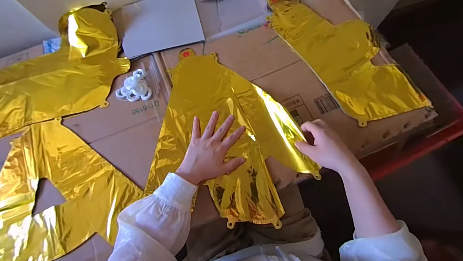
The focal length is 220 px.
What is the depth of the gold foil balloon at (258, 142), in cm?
48.0
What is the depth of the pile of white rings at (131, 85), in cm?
50.9
